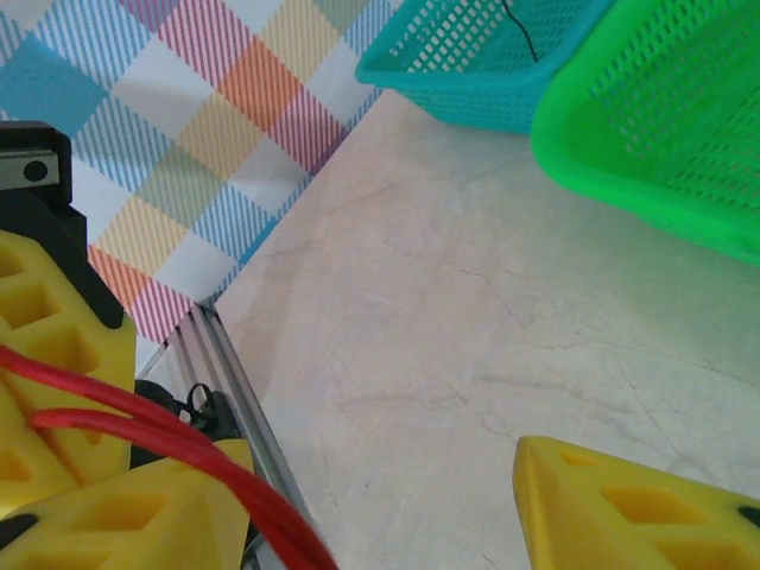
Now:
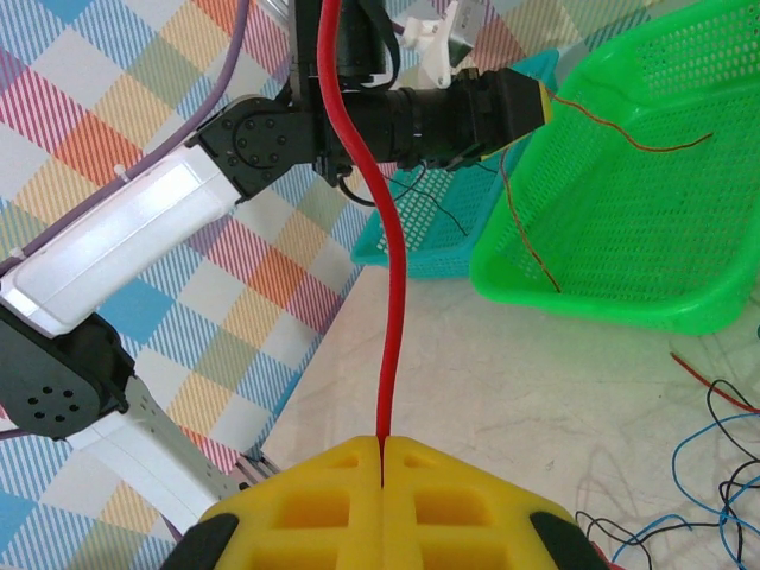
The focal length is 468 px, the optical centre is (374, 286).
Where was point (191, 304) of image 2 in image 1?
[133, 103]
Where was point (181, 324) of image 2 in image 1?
[117, 129]
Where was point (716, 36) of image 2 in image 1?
out of view
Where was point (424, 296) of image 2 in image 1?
[452, 150]
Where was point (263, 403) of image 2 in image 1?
[226, 248]
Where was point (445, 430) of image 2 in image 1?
[432, 359]
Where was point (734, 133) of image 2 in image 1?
out of view
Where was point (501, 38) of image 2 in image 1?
out of view
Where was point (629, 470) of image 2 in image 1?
hidden
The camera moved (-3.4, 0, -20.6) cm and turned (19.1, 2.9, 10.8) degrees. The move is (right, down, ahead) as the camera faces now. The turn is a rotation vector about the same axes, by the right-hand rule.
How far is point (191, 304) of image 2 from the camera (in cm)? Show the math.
Match in image 1: (133, 103)
Lens distortion: small
Without the rotation = (133, 103) rotated by (-19.1, -2.9, -10.8) degrees = (101, 312)
Shift in x = 101 - 191 = -90 px
Pixels from centre = 101 - 374 = -273 px
Depth = (focal length * move right - pixels from centre * move ahead) / shift = (468 * (-3.4) - (-273) * (-20.6)) / (-90) = (-1591.2 - 5623.8) / (-90) = -7215 / (-90) = 80.2 cm
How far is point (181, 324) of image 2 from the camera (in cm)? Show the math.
Match in image 1: (117, 129)
Lens distortion: small
Without the rotation = (117, 129) rotated by (-19.1, -2.9, -10.8) degrees = (85, 339)
Shift in x = 85 - 181 = -96 px
Pixels from centre = 85 - 374 = -289 px
Depth = (focal length * move right - pixels from centre * move ahead) / shift = (468 * (-3.4) - (-289) * (-20.6)) / (-96) = (-1591.2 - 5953.4) / (-96) = -7544.6 / (-96) = 78.6 cm
